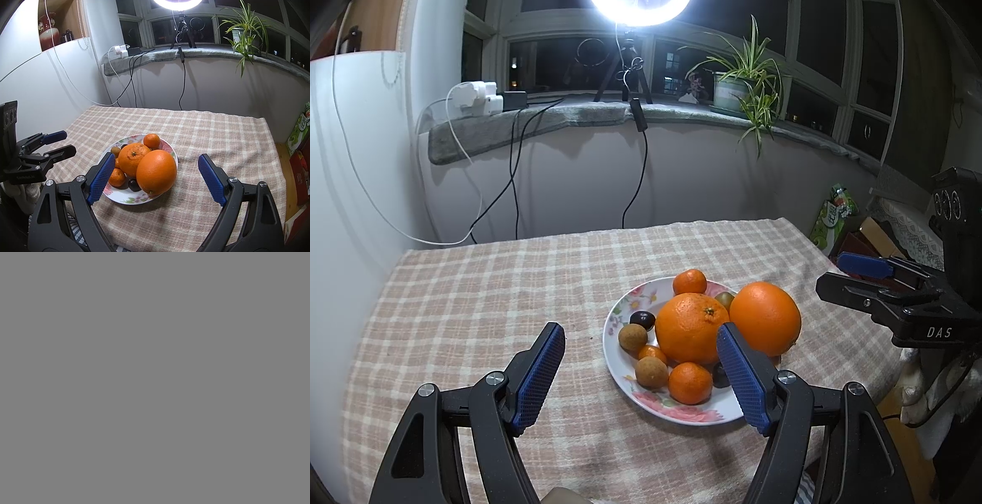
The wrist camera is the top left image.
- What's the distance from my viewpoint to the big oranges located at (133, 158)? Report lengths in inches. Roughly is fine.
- About 8 inches.
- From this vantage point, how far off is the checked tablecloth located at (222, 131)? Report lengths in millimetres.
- Somewhere near 300 millimetres.
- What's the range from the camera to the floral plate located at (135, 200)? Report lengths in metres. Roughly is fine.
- The camera is 0.17 metres from the floral plate located at (135, 200).
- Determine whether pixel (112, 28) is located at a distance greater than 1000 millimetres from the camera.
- no
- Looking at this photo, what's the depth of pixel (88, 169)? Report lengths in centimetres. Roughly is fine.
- 27 centimetres or so.
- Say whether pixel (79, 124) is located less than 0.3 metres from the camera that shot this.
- no
